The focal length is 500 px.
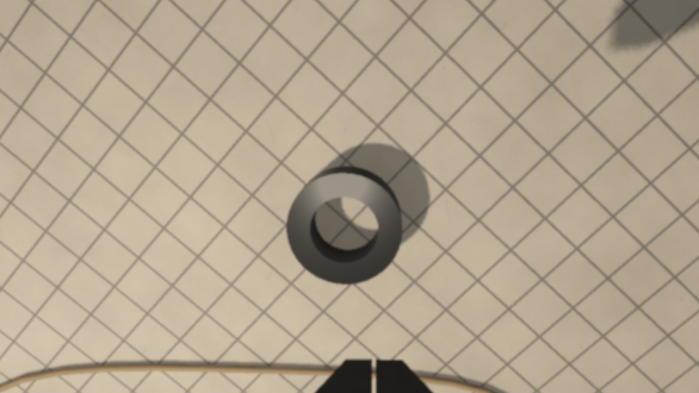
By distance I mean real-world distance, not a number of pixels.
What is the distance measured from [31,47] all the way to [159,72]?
6.3 centimetres

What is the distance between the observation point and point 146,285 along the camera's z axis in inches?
10.60

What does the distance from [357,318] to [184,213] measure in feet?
0.343

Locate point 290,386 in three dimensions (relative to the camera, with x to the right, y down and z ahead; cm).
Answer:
(-3.3, 10.5, 27.7)

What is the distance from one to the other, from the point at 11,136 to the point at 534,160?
10.18 inches

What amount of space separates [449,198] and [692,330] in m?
0.142

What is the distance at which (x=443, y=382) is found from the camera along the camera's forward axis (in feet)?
0.871

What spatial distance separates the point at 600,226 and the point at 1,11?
304 millimetres

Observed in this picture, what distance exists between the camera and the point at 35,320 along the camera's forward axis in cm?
27.9

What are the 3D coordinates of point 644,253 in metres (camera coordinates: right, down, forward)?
(0.145, 0.028, 0.245)

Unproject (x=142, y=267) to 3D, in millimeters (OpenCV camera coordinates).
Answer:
(-109, 37, 267)

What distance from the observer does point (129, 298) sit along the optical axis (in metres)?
0.272

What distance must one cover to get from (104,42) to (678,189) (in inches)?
11.03

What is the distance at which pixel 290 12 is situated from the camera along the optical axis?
0.760 feet

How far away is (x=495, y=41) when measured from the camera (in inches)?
8.96

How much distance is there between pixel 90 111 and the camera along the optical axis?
9.82 inches

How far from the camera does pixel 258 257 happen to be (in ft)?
0.856

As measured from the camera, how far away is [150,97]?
246 millimetres
